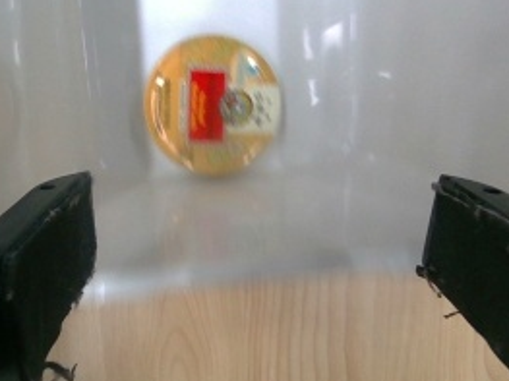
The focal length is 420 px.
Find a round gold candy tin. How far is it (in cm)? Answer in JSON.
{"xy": [211, 91], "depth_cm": 22.2}
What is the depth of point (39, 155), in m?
0.23
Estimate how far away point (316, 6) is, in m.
0.23
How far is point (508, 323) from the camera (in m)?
0.08
